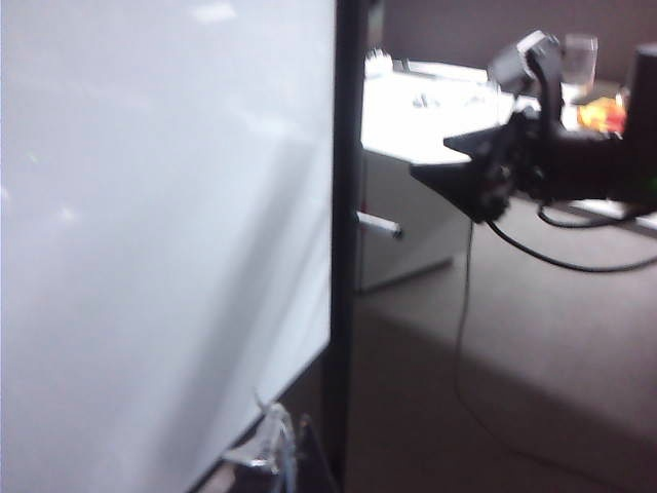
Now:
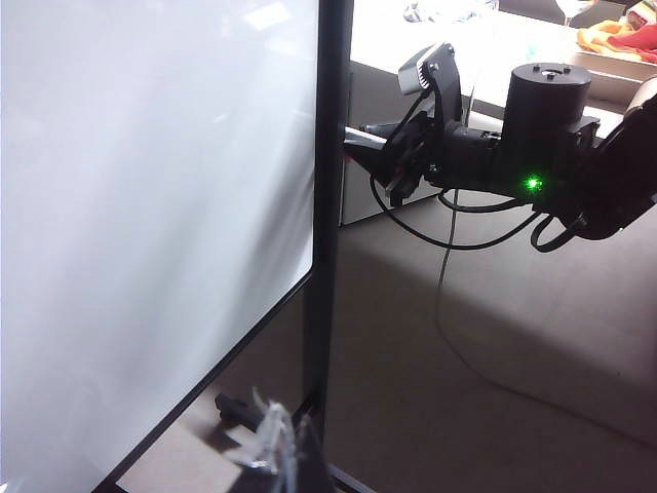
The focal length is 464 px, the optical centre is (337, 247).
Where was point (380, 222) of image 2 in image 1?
[396, 288]
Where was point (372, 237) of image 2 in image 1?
[388, 303]
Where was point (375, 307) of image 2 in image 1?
[393, 374]
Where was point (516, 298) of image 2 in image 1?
[538, 362]
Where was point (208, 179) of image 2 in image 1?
[229, 265]
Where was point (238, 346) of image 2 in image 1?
[255, 419]
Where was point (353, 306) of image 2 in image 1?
[371, 373]
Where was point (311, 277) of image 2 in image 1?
[325, 348]
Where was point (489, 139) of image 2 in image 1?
moved
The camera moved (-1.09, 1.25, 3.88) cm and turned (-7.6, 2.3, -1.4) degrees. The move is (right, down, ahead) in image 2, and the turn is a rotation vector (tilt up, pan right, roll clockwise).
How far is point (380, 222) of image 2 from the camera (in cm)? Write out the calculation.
Match in image 1: (396, 288)
Lens distortion: small
Corrected for the turn = (396, 288) rotated by (7.6, -2.3, 1.4) degrees = (377, 227)
Shift in y = 227 - 222 = 5 px, too small to triangulate
Depth by eye ~ 183.1 cm
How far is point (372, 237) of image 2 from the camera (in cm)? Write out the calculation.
Match in image 1: (388, 303)
Lens distortion: small
Corrected for the turn = (388, 303) rotated by (7.6, -2.3, 1.4) degrees = (368, 242)
Shift in y = 242 - 237 = 5 px, too small to triangulate
Depth by eye ~ 175.7 cm
